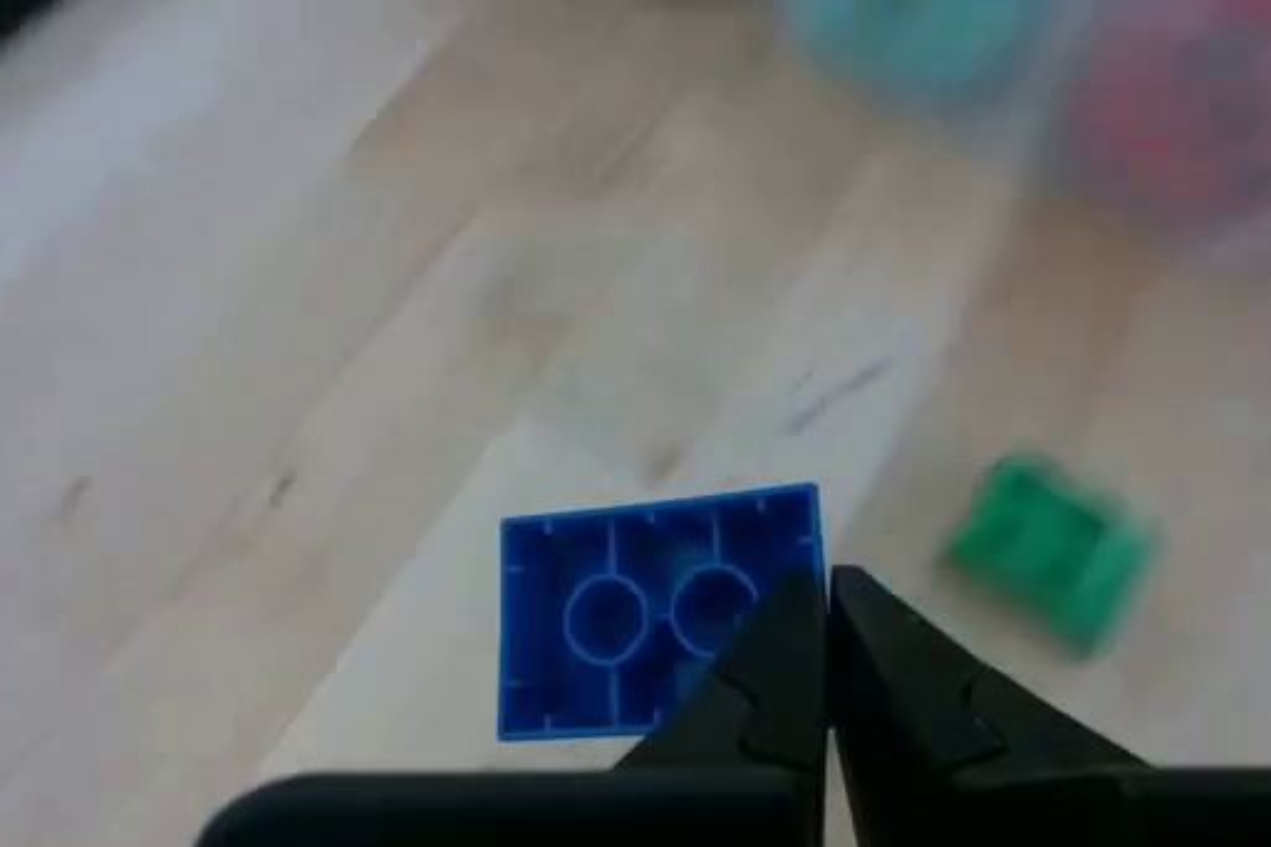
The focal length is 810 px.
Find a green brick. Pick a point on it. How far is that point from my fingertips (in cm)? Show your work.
Where the fingertips would meet: pixel (814, 594), depth ≈ 11.0 cm
Green brick: pixel (1056, 546), depth ≈ 19.9 cm
Forward = object depth − fingertip depth = 19.9 − 11.0 = 8.9 cm
Right of the fingertips ≈ 6.9 cm
Down from the fingertips ≈ 0.4 cm
Total distance = √(forward² + right² + down²) = √(8.9² + 6.9² + 0.4²) = 11.3 cm
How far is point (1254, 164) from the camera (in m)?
0.211
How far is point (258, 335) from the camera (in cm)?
21.8
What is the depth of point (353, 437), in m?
0.209
